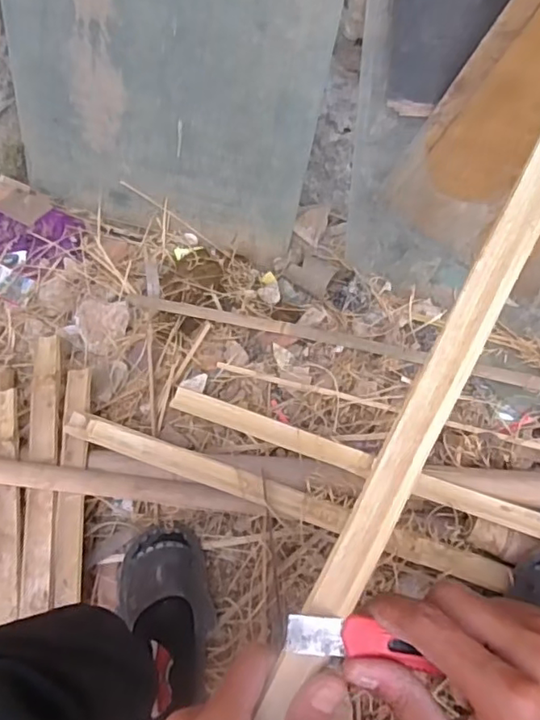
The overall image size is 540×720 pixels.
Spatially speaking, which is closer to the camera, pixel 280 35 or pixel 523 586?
pixel 523 586

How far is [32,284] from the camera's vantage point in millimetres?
1205

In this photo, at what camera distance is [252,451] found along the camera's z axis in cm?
99.8

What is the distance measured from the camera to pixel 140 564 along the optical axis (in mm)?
869

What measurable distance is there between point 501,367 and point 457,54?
0.542m

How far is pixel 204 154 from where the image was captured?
42.98 inches

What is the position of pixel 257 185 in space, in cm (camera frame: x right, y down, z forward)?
(-2.4, -34.7, 108.9)

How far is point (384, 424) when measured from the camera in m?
1.006

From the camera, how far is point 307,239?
1.206 m

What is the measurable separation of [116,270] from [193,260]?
0.164 metres

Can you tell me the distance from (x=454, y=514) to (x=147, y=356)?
61.7cm

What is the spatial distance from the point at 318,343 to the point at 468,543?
0.440 metres

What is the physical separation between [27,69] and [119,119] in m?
0.223

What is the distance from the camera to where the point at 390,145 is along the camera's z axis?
3.275 ft

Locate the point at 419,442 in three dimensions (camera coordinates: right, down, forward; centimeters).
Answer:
(7.7, 4.2, 28.9)

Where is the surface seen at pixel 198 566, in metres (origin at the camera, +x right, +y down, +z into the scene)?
(-0.113, 0.323, 0.888)

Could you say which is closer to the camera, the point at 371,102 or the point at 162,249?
the point at 371,102

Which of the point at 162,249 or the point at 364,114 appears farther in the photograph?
the point at 162,249

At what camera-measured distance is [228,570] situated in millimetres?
938

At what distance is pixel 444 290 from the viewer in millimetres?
1103

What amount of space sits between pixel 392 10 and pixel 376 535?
2.732 feet

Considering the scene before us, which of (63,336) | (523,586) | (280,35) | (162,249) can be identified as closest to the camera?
(523,586)

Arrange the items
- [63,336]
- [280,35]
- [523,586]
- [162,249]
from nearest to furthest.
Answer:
1. [523,586]
2. [280,35]
3. [63,336]
4. [162,249]
